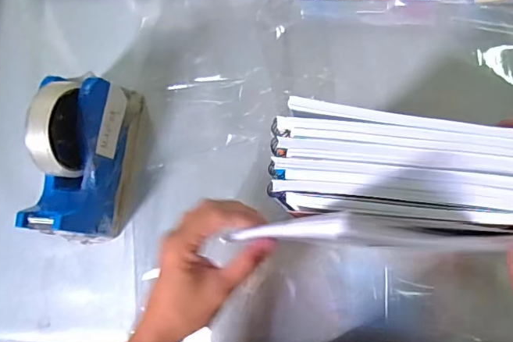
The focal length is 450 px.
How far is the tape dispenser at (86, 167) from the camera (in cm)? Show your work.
Edge pixels: (91, 76), (64, 235)
Actual size: about 15.7 cm
Apparent size = sqrt((91 - 64)^2 + (235 - 76)^2) = 161 px
Depth = focal length * actual size / apparent size = 450 * 15.7 / 161 = 43.9 cm
